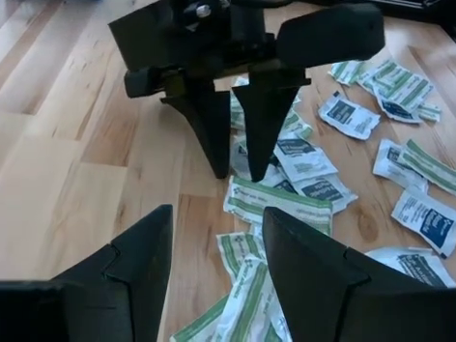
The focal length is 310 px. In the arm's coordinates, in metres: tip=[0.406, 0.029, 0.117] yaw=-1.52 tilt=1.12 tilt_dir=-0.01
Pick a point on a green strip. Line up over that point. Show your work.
Green strip: pixel (213, 314)
Spot straight below the gripper: (190, 327)
Offset right in the picture ≈ 0.013 m
Offset up in the picture ≈ 0.007 m
Picture right, in the arm's axes = (cos(yaw), sin(yaw)) = (cos(-1.52), sin(-1.52)) = (0.051, -0.999)
Picture up, in the arm's axes = (-sin(yaw), cos(yaw)) = (0.999, 0.051)
Move = offset right · picture right + offset up · picture up = 0.013 · (0.051, -0.999) + 0.007 · (0.999, 0.051) = (0.008, -0.013) m
New position = tip + move = (0.406, 0.029) + (0.008, -0.013) = (0.414, 0.016) m
Distance to move = √(0.008² + (-0.013)²) = 0.015 m
Lined up to begin with (within 0.02 m)? 0.015 < 0.02, so yes
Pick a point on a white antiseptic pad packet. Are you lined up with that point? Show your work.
White antiseptic pad packet: pixel (422, 214)
Spot straight below the gripper: (190, 327)
Offset right in the picture ≈ 0.195 m
Offset up in the picture ≈ 0.091 m
Picture right, in the arm's axes = (cos(yaw), sin(yaw)) = (cos(-1.52), sin(-1.52)) = (0.051, -0.999)
Picture up, in the arm's axes = (-sin(yaw), cos(yaw)) = (0.999, 0.051)
Move = offset right · picture right + offset up · picture up = 0.195 · (0.051, -0.999) + 0.091 · (0.999, 0.051) = (0.101, -0.190) m
New position = tip + move = (0.406, 0.029) + (0.101, -0.190) = (0.507, -0.161) m
Distance to move = √(0.101² + (-0.190)²) = 0.215 m
Lined up (within 0.02 m)? 0.215 ≥ 0.02, so no
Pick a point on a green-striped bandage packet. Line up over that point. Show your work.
Green-striped bandage packet: pixel (251, 196)
Spot straight below the gripper: (190, 327)
Offset right in the picture ≈ 0.047 m
Offset up in the picture ≈ 0.096 m
Picture right, in the arm's axes = (cos(yaw), sin(yaw)) = (cos(-1.52), sin(-1.52)) = (0.051, -0.999)
Picture up, in the arm's axes = (-sin(yaw), cos(yaw)) = (0.999, 0.051)
Move = offset right · picture right + offset up · picture up = 0.047 · (0.051, -0.999) + 0.096 · (0.999, 0.051) = (0.098, -0.042) m
New position = tip + move = (0.406, 0.029) + (0.098, -0.042) = (0.504, -0.013) m
Distance to move = √(0.098² + (-0.042)²) = 0.107 m
Lined up to begin with (within 0.02 m)? 0.107 ≥ 0.02, so no
